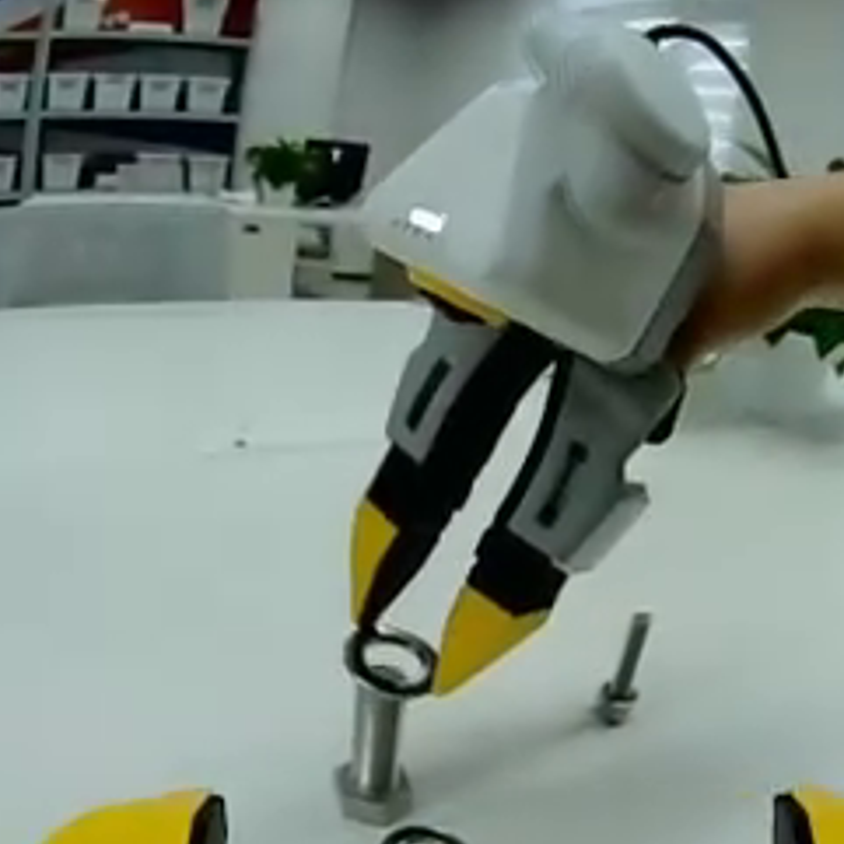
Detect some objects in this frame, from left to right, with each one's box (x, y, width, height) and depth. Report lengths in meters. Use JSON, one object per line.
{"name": "white storage bin", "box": [46, 70, 45, 42], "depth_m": 4.131}
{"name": "silver metal bolt", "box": [595, 613, 56, 115], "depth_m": 0.351}

